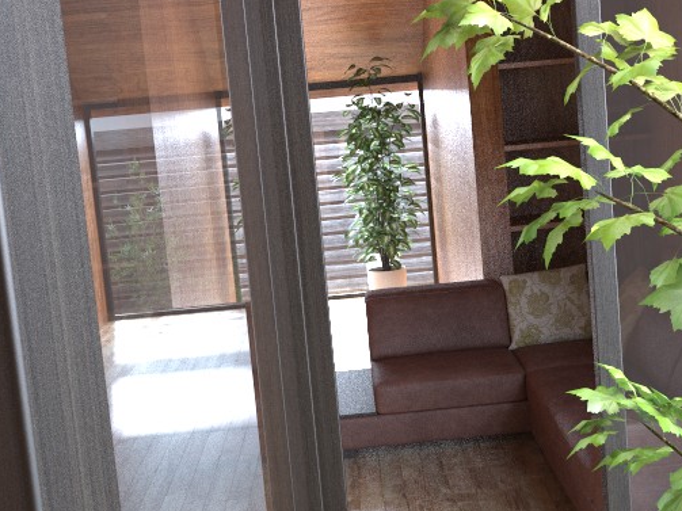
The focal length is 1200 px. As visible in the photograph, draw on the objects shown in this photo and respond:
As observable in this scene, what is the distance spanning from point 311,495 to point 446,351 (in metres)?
3.03

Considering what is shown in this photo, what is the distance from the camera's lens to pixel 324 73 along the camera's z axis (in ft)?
27.5

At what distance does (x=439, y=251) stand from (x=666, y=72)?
6.05m

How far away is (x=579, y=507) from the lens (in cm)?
384

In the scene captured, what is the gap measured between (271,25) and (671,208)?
41.0 inches

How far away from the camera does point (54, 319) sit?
0.21 metres

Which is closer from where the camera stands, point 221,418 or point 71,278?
point 71,278

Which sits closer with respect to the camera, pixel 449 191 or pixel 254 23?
pixel 254 23

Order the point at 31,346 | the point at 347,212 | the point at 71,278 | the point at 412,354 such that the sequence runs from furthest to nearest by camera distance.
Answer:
1. the point at 347,212
2. the point at 412,354
3. the point at 71,278
4. the point at 31,346

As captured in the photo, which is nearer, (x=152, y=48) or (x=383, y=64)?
(x=152, y=48)

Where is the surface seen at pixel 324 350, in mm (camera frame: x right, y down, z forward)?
(-30, 178, 2259)

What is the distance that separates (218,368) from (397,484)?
11.7ft

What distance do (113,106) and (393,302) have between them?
4.66 metres

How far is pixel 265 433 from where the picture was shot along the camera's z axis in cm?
146

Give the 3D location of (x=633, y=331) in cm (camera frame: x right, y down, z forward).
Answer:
(56, 15, 228)

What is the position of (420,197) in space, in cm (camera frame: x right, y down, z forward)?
(57, -42, 860)

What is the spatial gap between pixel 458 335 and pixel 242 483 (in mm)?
4130

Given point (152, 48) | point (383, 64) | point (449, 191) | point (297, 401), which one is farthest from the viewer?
point (383, 64)

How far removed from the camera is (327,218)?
28.3 feet

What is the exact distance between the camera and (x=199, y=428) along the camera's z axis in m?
0.90

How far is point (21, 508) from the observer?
19cm

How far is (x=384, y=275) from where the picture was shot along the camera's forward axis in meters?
8.09

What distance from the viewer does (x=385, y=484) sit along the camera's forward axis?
452 cm
